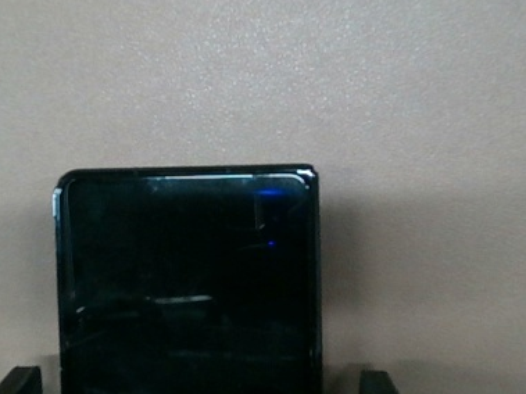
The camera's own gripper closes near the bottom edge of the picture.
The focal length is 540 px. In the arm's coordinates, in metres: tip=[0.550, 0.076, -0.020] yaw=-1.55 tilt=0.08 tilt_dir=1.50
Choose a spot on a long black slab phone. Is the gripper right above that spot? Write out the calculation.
Long black slab phone: pixel (188, 311)
Where the gripper would land: (202, 381)
Gap right in the picture ≈ 0.001 m
Gap up in the picture ≈ 0.031 m
Picture right, in the arm's axes = (cos(yaw), sin(yaw)) = (cos(-1.55), sin(-1.55)) = (0.021, -1.000)
Picture up, in the arm's axes = (-sin(yaw), cos(yaw)) = (1.000, 0.021)
Move = gap right · picture right + gap up · picture up = 0.001 · (0.021, -1.000) + 0.031 · (1.000, 0.021) = (0.031, 0.000) m
Goal = tip + move = (0.550, 0.076) + (0.031, 0.000) = (0.581, 0.076) m
Distance to move = √(0.031² + 0.000²) = 0.031 m
Lined up (within 0.02 m)? 0.031 ≥ 0.02, so no
